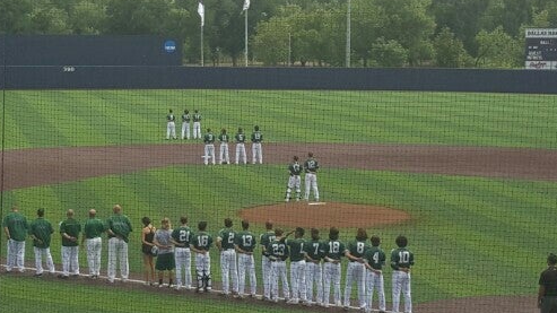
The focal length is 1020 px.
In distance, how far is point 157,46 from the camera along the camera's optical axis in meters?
53.4

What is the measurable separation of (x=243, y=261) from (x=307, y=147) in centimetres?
2116

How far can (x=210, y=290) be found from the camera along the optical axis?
16688mm

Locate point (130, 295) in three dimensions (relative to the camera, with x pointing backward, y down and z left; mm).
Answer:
(-16370, 2231, 2374)

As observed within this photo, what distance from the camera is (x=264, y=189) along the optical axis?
90.0 ft

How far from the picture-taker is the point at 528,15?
34.2 metres

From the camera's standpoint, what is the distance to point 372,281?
15374 millimetres

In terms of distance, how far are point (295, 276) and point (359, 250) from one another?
1269 millimetres

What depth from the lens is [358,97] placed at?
2034 inches

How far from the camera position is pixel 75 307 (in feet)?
51.0

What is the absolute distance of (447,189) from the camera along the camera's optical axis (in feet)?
91.1

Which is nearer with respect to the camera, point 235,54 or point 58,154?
point 58,154

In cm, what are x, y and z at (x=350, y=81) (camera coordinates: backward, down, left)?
(-5209, -382, -371)

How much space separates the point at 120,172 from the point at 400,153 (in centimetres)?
1066

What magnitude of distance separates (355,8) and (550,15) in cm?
1376

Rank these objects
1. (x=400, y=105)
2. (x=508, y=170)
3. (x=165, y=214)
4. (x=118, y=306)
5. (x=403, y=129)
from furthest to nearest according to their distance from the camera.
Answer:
(x=400, y=105)
(x=403, y=129)
(x=508, y=170)
(x=165, y=214)
(x=118, y=306)

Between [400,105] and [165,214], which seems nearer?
[165,214]

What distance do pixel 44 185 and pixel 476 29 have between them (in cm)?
1681

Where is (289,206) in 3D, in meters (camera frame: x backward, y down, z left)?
(-24.61, 1.21, -0.28)

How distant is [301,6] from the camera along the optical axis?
3836cm

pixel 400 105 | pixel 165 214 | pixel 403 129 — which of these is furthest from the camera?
pixel 400 105

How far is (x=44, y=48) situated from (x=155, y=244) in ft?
121

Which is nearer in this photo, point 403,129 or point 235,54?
point 403,129
